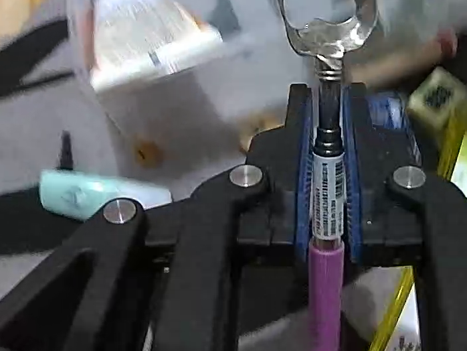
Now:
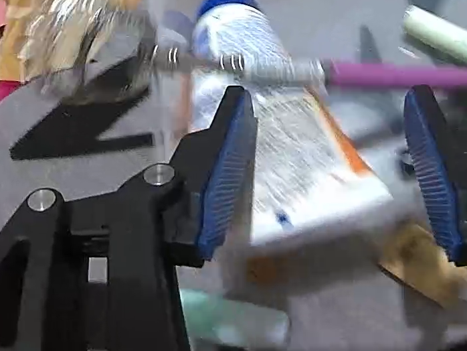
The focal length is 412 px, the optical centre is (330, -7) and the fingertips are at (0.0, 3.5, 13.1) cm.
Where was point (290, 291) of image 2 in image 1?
[171, 173]
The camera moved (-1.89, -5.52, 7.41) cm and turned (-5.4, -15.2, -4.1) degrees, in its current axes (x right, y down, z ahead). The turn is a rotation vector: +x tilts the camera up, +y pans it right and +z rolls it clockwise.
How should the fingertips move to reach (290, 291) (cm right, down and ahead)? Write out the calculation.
Match in image 1: (171, 173)
Lens distortion: too large to triangulate
Estimated depth ≈ 14.3 cm
Right of the camera ≈ -1.7 cm
Down from the camera ≈ 12.9 cm
Offset = (right, down, depth) − fingertips = (-1.7, 12.9, 14.3) − (0.0, 3.5, 13.1) = (-1.7, 9.4, 1.2) cm
Between the fingers? no
